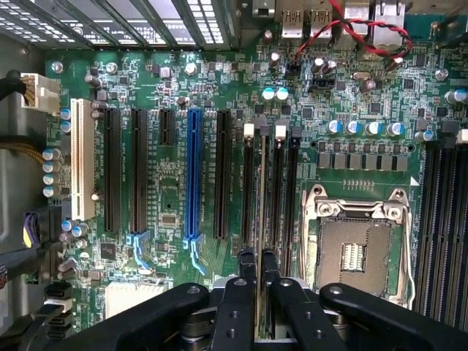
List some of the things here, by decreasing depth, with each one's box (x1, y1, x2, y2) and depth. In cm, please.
1. black expansion slot: [103, 109, 121, 232], 20.6 cm
2. black memory slot: [241, 140, 254, 246], 20.2 cm
3. white expansion slot: [70, 99, 95, 221], 20.0 cm
4. black memory slot: [130, 109, 148, 233], 19.9 cm
5. black memory slot: [442, 150, 468, 326], 19.9 cm
6. black expansion slot: [159, 108, 176, 146], 19.9 cm
7. blue expansion slot: [183, 109, 205, 275], 19.8 cm
8. black memory slot: [269, 140, 284, 254], 19.7 cm
9. green motherboard: [46, 38, 468, 332], 19.7 cm
10. black expansion slot: [214, 110, 232, 239], 19.6 cm
11. white power connector: [21, 73, 61, 116], 19.5 cm
12. black expansion slot: [282, 127, 302, 276], 18.2 cm

